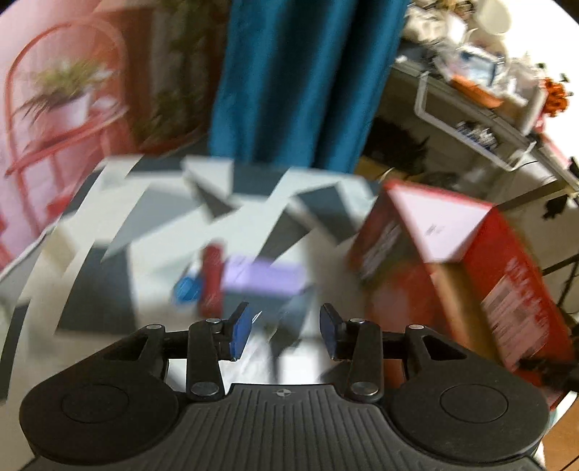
Compute the depth of pixel <469, 339> in camera coordinates. I need it in cm. Number only.
Answer:
29.2
Is pixel <146, 73> in front of pixel <355, 305>, as seen from the camera? True or false?
Answer:
false
Depth to pixel <387, 116>, please. I need it in cm. Number only.
Answer:
101.9
